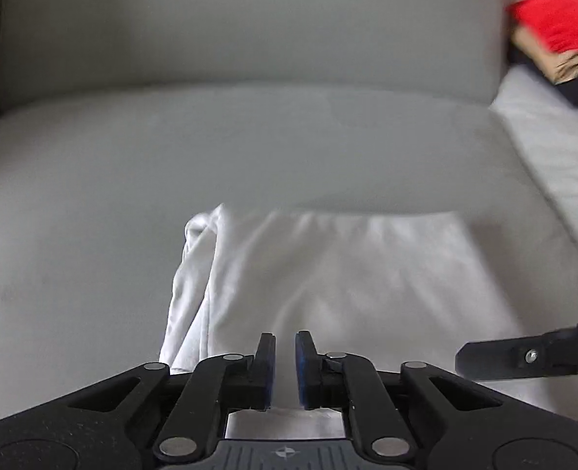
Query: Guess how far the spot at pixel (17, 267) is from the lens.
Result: Estimated at 23.1 cm.
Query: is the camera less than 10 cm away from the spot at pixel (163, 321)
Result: No
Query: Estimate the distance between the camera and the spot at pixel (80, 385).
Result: Depth: 17.3 cm.
